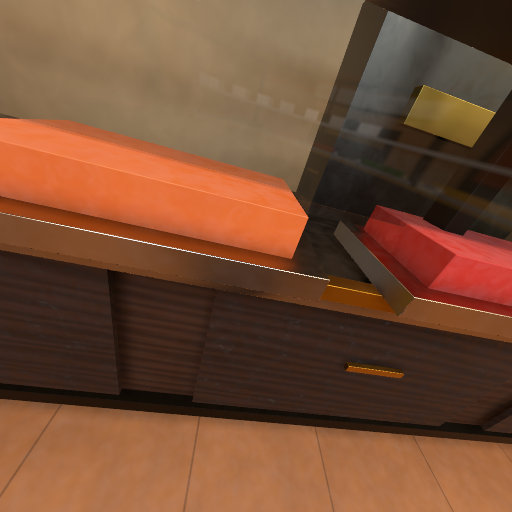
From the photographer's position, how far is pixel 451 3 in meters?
0.277

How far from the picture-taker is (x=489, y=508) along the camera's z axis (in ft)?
3.409

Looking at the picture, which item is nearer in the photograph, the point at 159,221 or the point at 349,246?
the point at 159,221

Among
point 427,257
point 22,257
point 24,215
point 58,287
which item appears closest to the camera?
point 24,215

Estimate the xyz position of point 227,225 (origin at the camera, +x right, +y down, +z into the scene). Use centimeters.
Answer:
(-4.5, -4.8, 34.3)

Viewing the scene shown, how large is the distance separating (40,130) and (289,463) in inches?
55.10

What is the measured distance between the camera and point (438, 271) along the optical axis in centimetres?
40.9

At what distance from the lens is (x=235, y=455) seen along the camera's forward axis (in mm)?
961

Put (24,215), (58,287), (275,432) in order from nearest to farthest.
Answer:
(24,215)
(58,287)
(275,432)

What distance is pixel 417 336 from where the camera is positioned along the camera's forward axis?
2.543ft

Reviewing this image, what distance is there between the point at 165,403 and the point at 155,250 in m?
0.988

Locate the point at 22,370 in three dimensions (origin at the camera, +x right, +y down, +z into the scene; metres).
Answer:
(-0.862, 0.423, 0.806)

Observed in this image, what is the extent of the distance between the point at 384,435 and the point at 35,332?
5.481ft

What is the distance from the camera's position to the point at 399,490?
1007mm

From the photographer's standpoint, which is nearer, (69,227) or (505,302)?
(69,227)

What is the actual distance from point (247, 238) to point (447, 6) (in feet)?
1.318

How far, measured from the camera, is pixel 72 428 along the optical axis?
89.9cm

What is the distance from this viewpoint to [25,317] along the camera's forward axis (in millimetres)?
671

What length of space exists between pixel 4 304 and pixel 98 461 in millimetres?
690

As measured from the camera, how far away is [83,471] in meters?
0.809

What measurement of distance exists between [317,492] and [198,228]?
1.251 meters

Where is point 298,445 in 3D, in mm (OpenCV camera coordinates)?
(205, 914, 1053)

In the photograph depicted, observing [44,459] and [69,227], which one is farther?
[44,459]
